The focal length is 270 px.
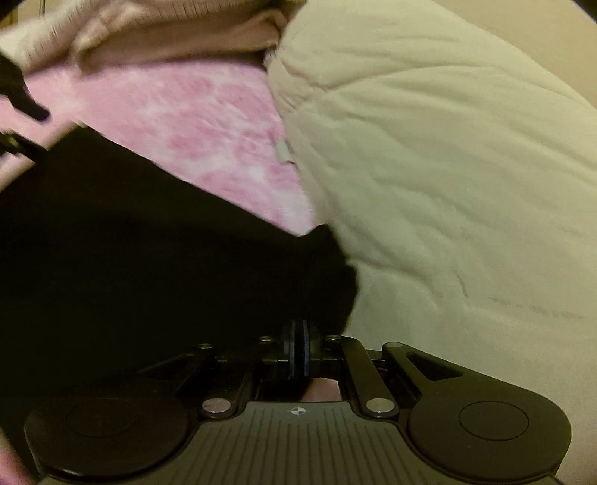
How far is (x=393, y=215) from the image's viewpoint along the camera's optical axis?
0.621ft

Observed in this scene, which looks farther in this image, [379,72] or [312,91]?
[312,91]

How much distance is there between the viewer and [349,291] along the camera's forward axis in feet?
0.730

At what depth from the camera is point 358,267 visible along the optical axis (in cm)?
22.0

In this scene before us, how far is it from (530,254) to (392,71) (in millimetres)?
186

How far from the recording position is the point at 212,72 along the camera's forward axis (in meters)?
0.434

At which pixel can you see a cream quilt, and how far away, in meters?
(448,168), 0.155 meters

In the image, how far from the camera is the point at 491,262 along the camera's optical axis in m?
0.129

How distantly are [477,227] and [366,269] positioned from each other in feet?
0.307

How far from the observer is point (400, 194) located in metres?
0.185

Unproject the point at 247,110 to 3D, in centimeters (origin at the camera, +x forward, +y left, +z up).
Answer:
(38.0, 6.8, 22.7)

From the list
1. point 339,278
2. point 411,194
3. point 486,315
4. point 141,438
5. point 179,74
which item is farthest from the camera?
point 179,74

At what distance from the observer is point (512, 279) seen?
4.60 inches

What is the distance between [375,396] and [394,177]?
16.9 centimetres

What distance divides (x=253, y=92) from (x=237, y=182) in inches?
9.07

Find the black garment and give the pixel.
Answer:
[149, 243]

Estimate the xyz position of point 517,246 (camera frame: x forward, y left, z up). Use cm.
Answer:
(11.7, -12.5, 0.6)

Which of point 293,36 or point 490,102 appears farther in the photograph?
point 293,36

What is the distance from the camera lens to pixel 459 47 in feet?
0.481
